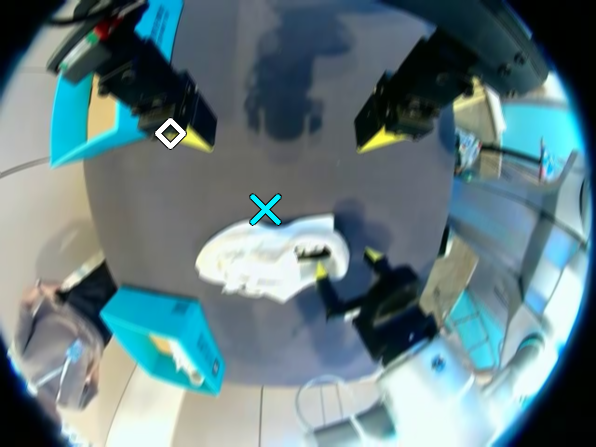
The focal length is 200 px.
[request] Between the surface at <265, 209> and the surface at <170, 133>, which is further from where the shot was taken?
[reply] the surface at <265, 209>
